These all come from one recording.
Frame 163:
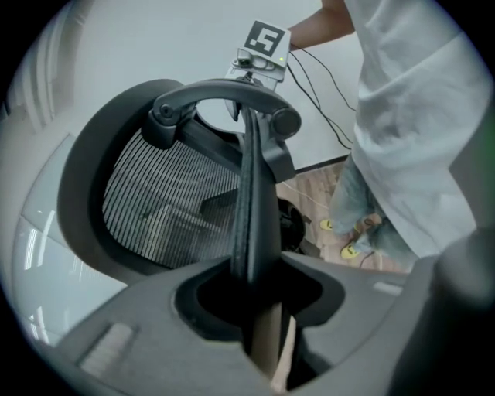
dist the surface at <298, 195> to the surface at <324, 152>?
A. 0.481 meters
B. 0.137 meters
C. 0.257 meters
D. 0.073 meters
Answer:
A
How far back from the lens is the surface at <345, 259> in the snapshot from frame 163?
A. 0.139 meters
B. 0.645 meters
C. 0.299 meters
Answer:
B
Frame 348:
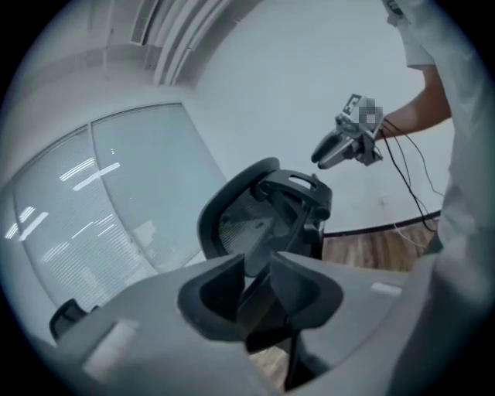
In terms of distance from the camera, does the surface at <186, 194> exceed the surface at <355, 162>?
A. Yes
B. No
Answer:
A
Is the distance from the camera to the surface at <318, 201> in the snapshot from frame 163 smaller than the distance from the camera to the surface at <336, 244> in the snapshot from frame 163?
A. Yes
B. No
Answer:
B
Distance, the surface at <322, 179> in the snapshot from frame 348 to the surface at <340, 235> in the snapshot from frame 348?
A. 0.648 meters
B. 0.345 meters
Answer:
A
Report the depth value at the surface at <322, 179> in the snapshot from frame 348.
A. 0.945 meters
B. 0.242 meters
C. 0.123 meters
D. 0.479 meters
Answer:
A
